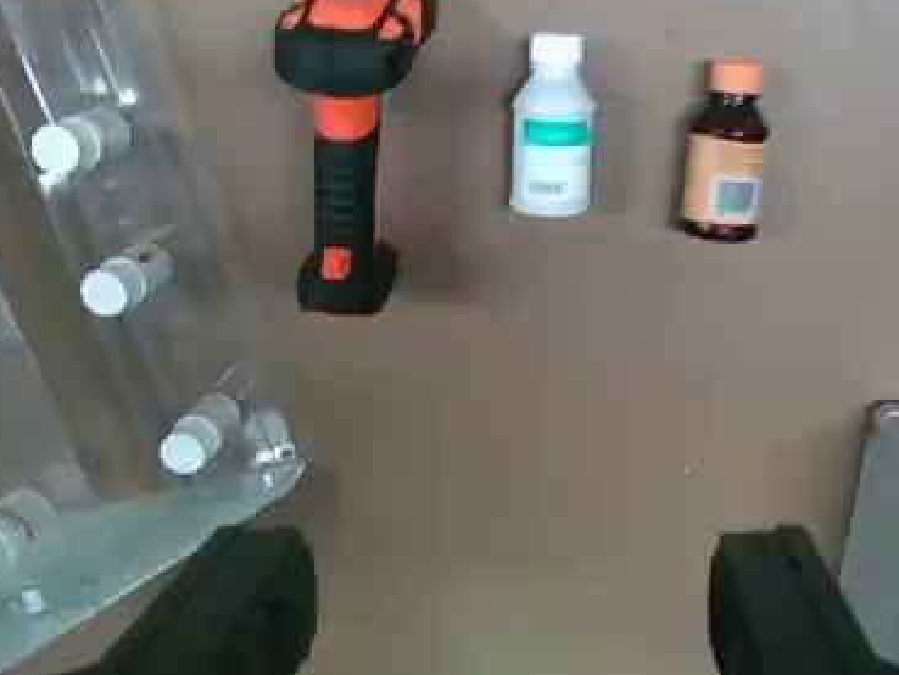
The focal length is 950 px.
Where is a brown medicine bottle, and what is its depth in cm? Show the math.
Location: (727, 135)
Edges: (716, 241), (736, 61)
Size in pixels = sqrt((736 - 716)**2 + (241 - 61)**2) = 181 px
Actual size ~ 9.9 cm
Distance = focal length * actual size / size in pixels = 950 * 9.9 / 181 = 52.0 cm
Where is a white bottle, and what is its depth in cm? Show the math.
Location: (554, 108)
Edges: (550, 216), (558, 36)
Size in pixels = sqrt((558 - 550)**2 + (216 - 36)**2) = 180 px
Actual size ~ 9.8 cm
Distance = focal length * actual size / size in pixels = 950 * 9.8 / 180 = 51.7 cm
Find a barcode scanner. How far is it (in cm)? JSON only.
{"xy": [359, 18], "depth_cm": 46.8}
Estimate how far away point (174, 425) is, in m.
0.62
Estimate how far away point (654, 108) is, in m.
0.55
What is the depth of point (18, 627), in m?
0.52
